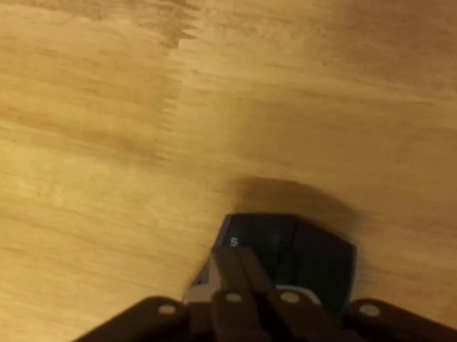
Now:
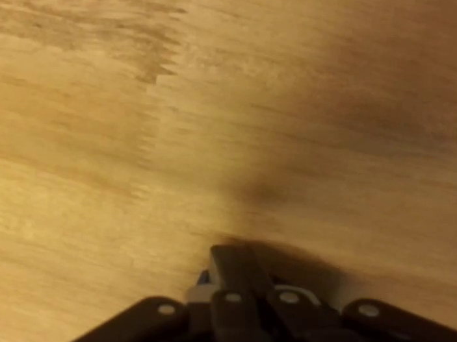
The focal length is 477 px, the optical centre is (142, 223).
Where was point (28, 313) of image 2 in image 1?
[57, 278]
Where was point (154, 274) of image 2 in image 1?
[177, 231]
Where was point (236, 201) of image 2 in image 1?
[253, 156]
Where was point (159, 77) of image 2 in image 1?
[181, 41]
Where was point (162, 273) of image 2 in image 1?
[184, 230]
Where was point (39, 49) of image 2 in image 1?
[69, 21]
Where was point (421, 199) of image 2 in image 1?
[424, 145]
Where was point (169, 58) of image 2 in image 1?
[190, 23]
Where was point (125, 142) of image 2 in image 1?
[150, 105]
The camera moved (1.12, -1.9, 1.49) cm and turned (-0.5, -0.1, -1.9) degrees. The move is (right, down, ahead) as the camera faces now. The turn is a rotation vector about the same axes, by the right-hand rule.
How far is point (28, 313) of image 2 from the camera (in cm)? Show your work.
Same point in image 1: (57, 278)
Lens distortion: small
Corrected for the turn = (57, 278) rotated by (0.5, 0.1, 1.9) degrees = (56, 271)
Parallax in y = 271 − 313 = -42 px
Pixels from centre = 271 − 223 = 48 px
Depth = (focal length × move down − pixels from centre × move ahead) ÷ parallax = (477 × (-1.9) − 48 × 1.49) ÷ (-42) = (-906.3 − 71.52) ÷ (-42) = -977.82 ÷ (-42) = 23.3 cm
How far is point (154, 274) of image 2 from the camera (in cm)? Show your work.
Same point in image 1: (177, 231)
Lens distortion: small
Corrected for the turn = (177, 231) rotated by (0.5, 0.1, 1.9) degrees = (178, 228)
Parallax in y = 228 − 274 = -46 px
Pixels from centre = 228 − 223 = 5 px
Depth = (focal length × move down − pixels from centre × move ahead) ÷ parallax = (477 × (-1.9) − 5 × 1.49) ÷ (-46) = (-906.3 − 7.45) ÷ (-46) = -913.75 ÷ (-46) = 19.9 cm
